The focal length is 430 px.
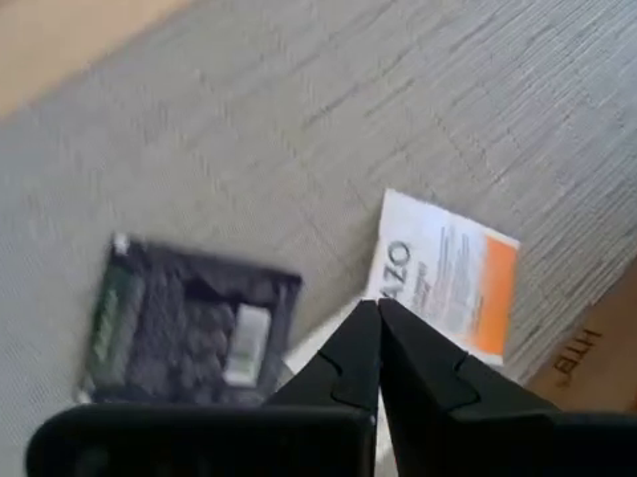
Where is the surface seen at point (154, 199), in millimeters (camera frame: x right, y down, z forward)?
(-61, -15, 162)

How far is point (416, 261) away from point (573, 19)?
6.14 inches

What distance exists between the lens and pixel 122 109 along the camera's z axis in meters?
0.156

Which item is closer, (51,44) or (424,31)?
(51,44)

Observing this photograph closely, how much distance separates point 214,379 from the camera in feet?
0.557

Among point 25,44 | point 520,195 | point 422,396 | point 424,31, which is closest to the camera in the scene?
point 422,396

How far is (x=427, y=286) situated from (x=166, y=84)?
0.456ft

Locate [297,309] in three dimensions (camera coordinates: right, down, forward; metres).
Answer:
(-0.009, 0.030, 0.182)

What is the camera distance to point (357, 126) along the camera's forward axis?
0.186 m

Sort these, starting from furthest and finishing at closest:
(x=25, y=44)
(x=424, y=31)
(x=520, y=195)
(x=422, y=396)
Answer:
(x=520, y=195), (x=424, y=31), (x=25, y=44), (x=422, y=396)

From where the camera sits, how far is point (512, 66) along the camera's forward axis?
0.692 ft

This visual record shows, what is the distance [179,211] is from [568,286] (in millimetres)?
208

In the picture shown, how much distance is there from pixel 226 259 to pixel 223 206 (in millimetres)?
21

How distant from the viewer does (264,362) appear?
17.7 centimetres

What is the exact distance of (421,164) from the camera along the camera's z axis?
19.8 cm

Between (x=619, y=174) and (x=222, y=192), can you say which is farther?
(x=619, y=174)

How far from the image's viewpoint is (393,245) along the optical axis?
19.3 centimetres

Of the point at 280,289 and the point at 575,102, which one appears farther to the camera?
the point at 575,102

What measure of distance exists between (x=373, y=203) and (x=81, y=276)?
0.392 ft

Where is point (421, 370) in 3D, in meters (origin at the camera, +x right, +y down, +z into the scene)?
(0.016, 0.021, 0.068)

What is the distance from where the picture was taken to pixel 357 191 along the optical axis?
18.9cm

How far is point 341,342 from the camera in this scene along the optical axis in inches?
3.09

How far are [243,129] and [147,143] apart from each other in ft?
0.119
